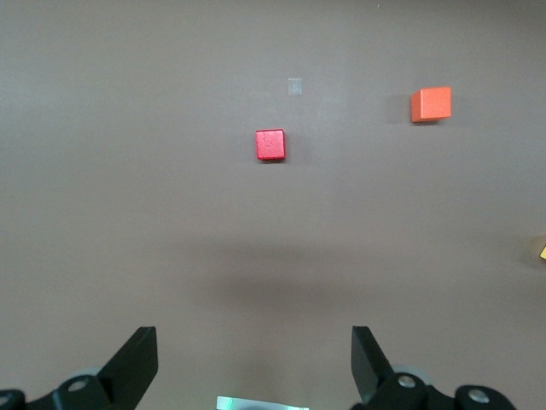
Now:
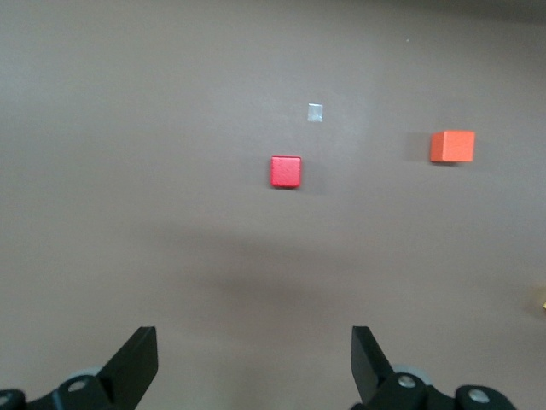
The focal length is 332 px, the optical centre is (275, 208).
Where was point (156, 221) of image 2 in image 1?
[156, 205]
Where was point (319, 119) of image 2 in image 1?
[299, 92]
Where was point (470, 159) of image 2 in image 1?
[449, 114]
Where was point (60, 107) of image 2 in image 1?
[58, 106]
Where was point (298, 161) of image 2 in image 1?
[280, 133]
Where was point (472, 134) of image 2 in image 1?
[448, 89]
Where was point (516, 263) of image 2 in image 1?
[507, 215]
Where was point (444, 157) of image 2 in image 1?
[422, 115]
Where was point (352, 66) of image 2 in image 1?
[326, 37]
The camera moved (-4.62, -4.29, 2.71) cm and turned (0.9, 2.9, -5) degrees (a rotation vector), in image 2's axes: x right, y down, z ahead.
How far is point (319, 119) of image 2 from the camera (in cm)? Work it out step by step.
In image 1: (299, 92)
Lens distortion: small
With the camera's turn undone = (299, 92) rotated by (-0.9, -2.9, 5) degrees = (292, 100)
Disparity in x = 292 - 319 = -27 px
Pixels from centre = 292 - 275 = 17 px
Depth = (focal length · move right - pixels from centre · move ahead) / disparity = (332 · (-4.62) - 17 · 2.71) / (-27) = (-1533.84 - 46.07) / (-27) = -1579.91 / (-27) = 58.5 cm
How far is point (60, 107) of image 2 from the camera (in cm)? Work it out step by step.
In image 1: (58, 106)
Lens distortion: small
With the camera's turn undone = (58, 106) rotated by (-0.9, -2.9, 5) degrees = (44, 88)
Disparity in y = 88 - 107 = -19 px
Pixels from centre = 88 - 208 = -120 px
Depth = (focal length · move down - pixels from centre · move ahead) / disparity = (332 · (-4.29) - (-120) · 2.71) / (-19) = (-1424.28 - (-325.2)) / (-19) = -1099.08 / (-19) = 57.8 cm
